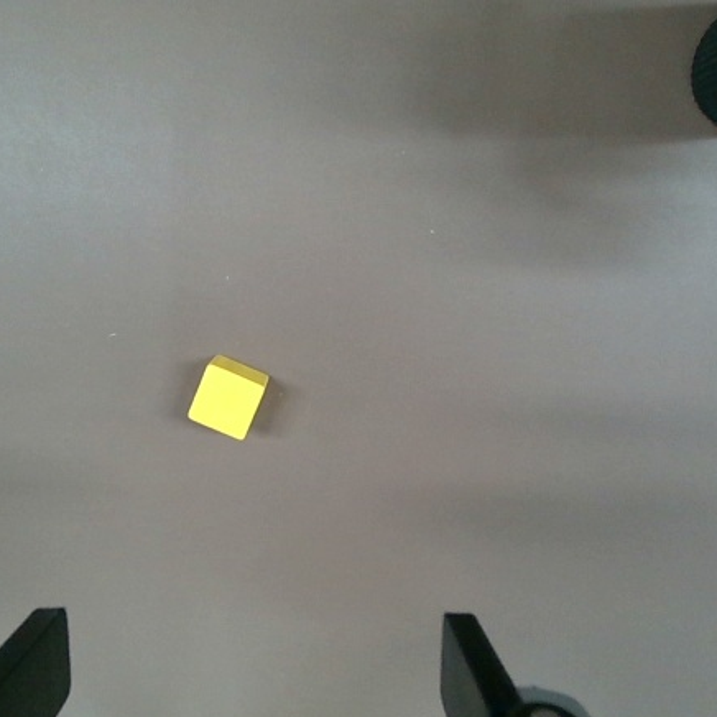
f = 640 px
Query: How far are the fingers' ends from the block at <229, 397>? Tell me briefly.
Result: Looks like 35.8 cm.
